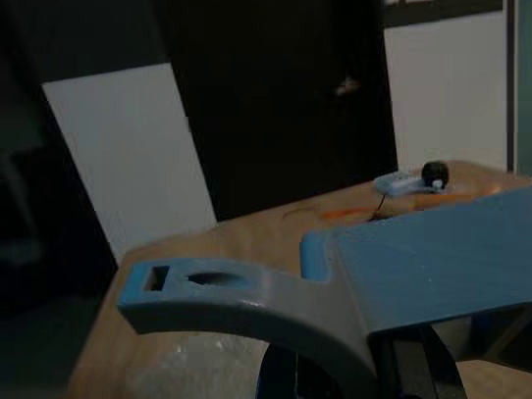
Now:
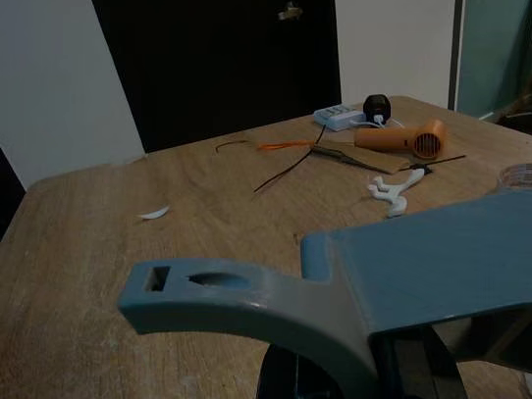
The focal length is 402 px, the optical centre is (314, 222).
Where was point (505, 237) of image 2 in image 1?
on the gripper
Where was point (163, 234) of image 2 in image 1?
hidden
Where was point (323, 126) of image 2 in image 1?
[384, 193]
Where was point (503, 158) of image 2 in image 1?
out of view
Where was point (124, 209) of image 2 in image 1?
hidden
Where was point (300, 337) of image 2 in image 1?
on the gripper
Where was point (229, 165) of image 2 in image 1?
[296, 232]
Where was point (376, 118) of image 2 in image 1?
[435, 183]
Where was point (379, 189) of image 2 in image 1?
hidden
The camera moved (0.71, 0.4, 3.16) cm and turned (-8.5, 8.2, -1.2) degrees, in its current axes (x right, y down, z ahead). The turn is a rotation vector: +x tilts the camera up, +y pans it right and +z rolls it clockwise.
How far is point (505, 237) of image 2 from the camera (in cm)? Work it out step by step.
In image 1: it moves with the camera, so can't triangulate
Estimated depth ~ 9.0 cm
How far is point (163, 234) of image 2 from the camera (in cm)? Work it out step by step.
In image 1: hidden, so can't triangulate
Estimated depth ~ 44.5 cm
